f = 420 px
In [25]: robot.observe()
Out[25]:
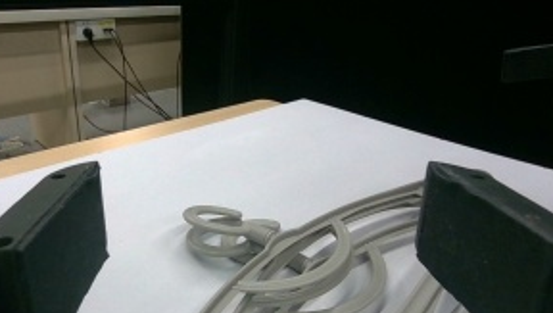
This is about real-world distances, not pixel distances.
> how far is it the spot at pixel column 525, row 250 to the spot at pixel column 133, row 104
2.02 metres
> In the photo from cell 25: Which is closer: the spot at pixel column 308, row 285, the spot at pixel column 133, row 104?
the spot at pixel column 308, row 285
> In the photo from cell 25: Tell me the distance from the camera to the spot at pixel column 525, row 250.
0.08 metres
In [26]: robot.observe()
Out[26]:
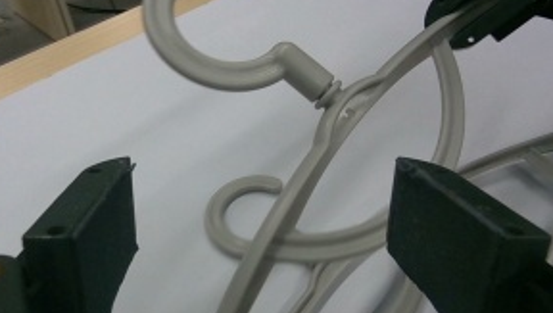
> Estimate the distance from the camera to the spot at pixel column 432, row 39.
0.18 metres
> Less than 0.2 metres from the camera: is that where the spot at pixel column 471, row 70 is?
no
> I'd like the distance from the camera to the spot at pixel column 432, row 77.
0.38 metres
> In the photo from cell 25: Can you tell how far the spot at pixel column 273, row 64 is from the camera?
1.34 metres
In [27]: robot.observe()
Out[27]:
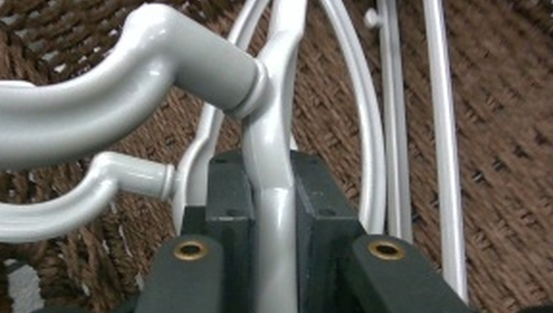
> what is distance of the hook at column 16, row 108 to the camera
0.05 metres
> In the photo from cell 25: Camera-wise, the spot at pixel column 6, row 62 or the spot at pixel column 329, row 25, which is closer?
the spot at pixel column 329, row 25
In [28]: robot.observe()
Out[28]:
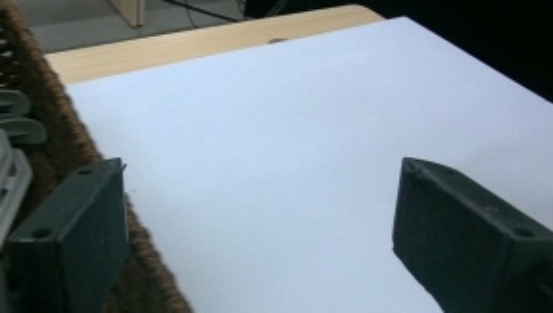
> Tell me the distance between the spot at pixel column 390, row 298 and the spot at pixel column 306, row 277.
0.06 metres
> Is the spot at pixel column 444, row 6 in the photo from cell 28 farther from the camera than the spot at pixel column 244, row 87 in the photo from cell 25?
no
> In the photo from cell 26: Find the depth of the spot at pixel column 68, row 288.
0.07 metres
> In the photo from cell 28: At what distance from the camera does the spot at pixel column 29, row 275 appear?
0.06 metres
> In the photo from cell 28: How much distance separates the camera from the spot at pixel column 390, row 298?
0.32 metres
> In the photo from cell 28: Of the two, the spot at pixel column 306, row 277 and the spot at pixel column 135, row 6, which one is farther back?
the spot at pixel column 135, row 6
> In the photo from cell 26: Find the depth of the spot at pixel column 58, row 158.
0.30 metres
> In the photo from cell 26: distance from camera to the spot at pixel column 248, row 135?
0.32 metres
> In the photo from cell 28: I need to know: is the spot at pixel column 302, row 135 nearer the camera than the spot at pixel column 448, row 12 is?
yes
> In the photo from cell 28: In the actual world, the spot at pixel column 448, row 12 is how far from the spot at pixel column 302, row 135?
0.89 metres
